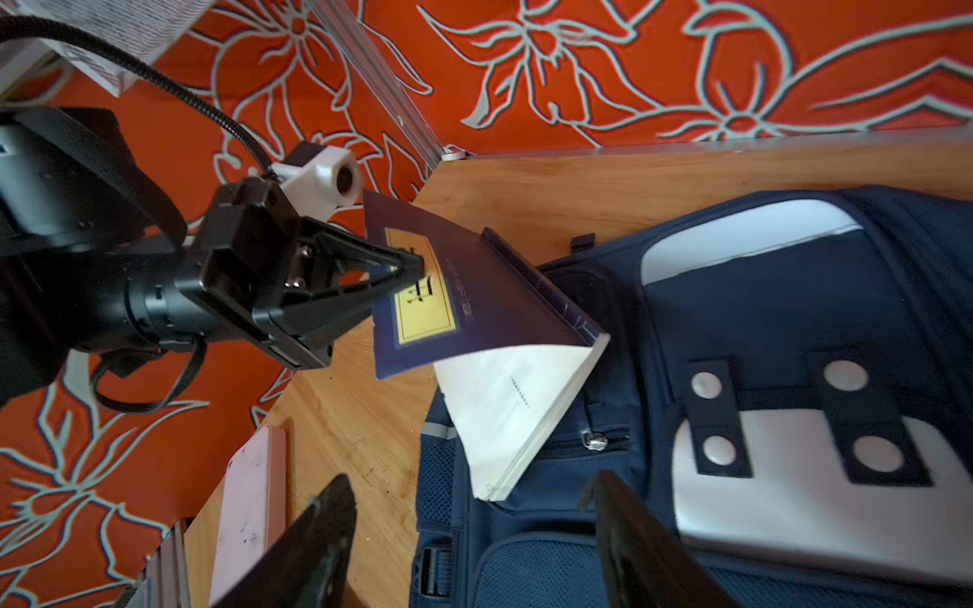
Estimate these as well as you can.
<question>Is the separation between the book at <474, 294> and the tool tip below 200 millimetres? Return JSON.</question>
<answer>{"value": true}</answer>
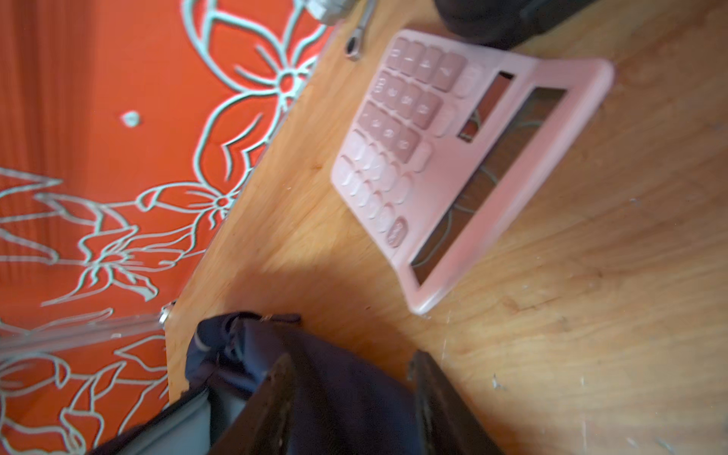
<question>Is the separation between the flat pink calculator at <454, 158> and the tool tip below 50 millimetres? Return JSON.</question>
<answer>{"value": false}</answer>
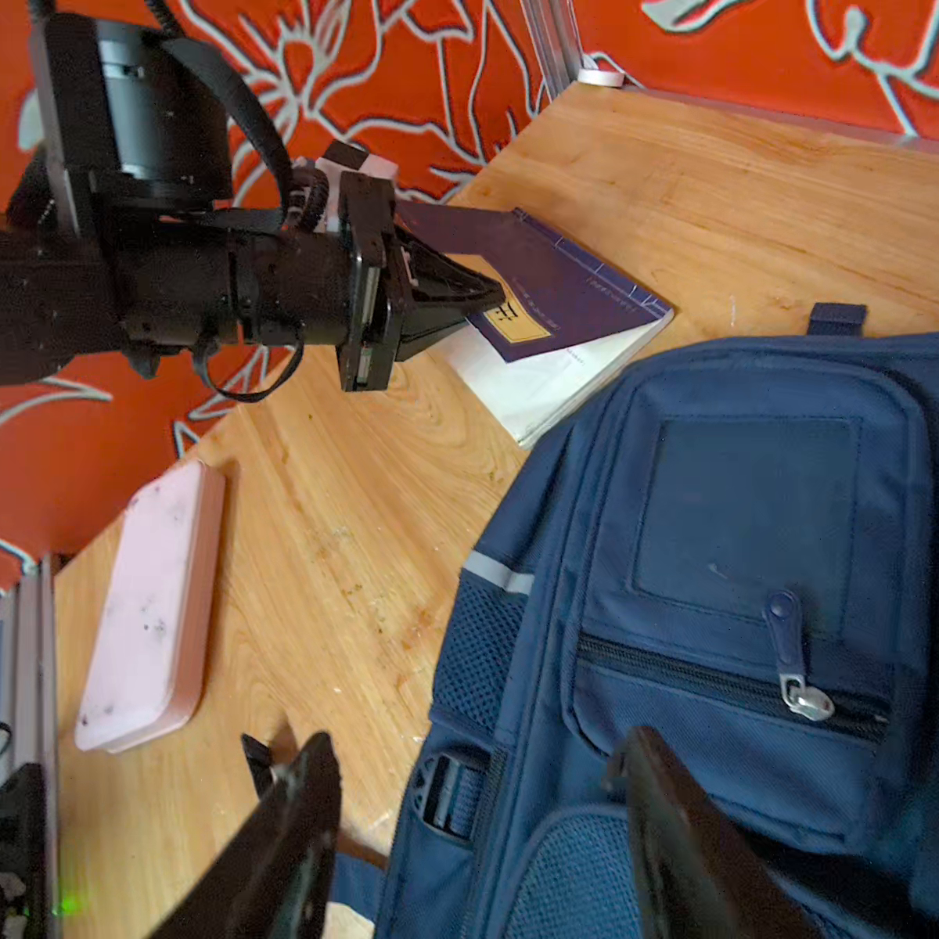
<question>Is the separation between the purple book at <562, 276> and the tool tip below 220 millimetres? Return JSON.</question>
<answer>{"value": false}</answer>
